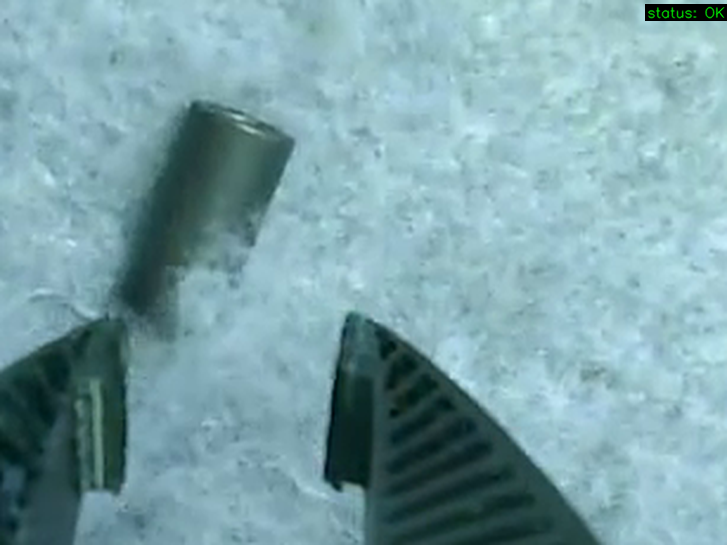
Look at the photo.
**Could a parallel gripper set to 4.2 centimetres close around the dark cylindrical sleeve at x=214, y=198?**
Yep

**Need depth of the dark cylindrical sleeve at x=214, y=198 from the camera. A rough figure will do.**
17 centimetres

